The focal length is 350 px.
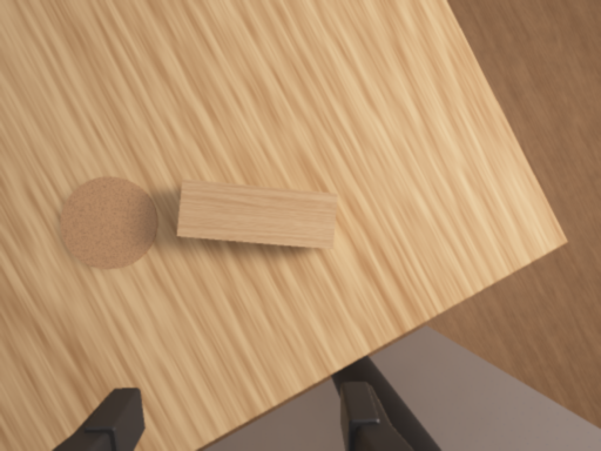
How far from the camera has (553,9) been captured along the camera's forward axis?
3.943 feet

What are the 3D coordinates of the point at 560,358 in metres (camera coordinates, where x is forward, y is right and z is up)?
(1.174, 0.861, -0.441)

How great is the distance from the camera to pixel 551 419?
591 mm

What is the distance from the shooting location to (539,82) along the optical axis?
1.192m

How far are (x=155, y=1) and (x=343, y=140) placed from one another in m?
0.244

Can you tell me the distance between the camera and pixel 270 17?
381 mm

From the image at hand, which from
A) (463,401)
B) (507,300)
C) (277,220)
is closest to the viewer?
(277,220)

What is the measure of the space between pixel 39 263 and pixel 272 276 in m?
0.235

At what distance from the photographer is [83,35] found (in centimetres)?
36.5

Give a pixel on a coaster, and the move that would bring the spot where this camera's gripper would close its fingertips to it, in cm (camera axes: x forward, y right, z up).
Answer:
(108, 222), offset (24.6, -17.6, 6.0)

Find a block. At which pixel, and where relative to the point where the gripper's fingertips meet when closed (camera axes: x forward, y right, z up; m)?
(257,214), offset (0.217, -0.021, 0.068)

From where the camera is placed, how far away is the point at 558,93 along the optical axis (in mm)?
1196

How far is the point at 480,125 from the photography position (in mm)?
396

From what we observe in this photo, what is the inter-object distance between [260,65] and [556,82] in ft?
4.139

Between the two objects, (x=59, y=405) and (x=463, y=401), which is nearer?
(x=59, y=405)

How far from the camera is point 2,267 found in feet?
1.161

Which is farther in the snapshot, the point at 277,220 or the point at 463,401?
the point at 463,401

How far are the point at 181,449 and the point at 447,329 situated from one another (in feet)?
3.255

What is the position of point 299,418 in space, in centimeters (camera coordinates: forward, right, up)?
(98.1, -0.2, -53.4)
